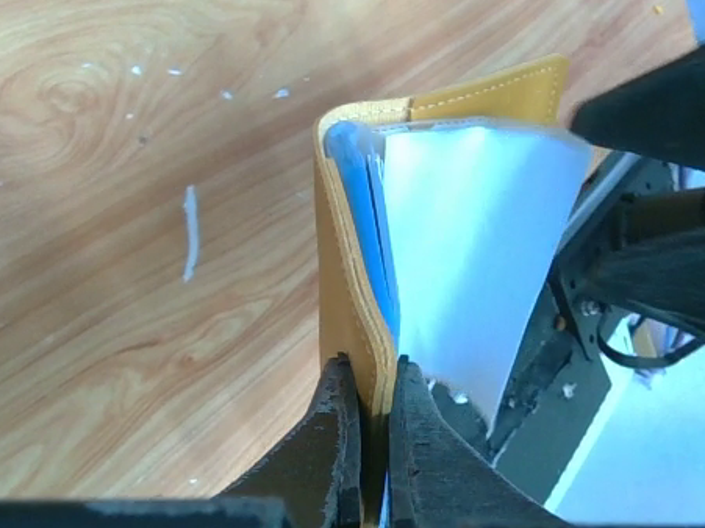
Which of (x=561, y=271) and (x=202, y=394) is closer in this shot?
(x=202, y=394)

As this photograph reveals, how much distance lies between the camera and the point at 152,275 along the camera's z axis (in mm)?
229

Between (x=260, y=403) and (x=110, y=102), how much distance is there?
118 millimetres

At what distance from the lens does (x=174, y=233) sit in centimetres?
23.6

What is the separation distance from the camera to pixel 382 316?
0.394ft

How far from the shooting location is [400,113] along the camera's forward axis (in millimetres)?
167

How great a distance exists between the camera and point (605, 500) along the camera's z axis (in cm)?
43.0

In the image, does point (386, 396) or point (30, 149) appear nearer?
point (386, 396)

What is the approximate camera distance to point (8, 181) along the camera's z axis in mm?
201

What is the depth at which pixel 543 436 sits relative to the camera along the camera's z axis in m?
0.38

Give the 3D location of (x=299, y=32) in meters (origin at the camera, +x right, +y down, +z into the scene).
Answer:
(-0.021, -0.094, 0.282)

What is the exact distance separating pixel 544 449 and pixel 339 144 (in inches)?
11.29

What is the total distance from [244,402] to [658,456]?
14.84 inches

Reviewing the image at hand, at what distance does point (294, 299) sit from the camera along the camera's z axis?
0.27m

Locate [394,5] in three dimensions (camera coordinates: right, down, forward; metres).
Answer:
(0.020, -0.122, 0.325)

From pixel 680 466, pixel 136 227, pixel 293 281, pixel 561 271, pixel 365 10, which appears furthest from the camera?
pixel 680 466

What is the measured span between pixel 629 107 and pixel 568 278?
0.623 ft

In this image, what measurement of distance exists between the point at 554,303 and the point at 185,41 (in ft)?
0.85

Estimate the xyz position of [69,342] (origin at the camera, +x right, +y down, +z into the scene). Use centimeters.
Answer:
(-8.6, 2.4, 20.9)

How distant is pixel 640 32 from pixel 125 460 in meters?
0.49

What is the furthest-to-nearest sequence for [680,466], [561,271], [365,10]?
[680,466]
[561,271]
[365,10]

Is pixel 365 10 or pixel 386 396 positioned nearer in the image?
pixel 386 396

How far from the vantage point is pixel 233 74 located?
25.8 centimetres
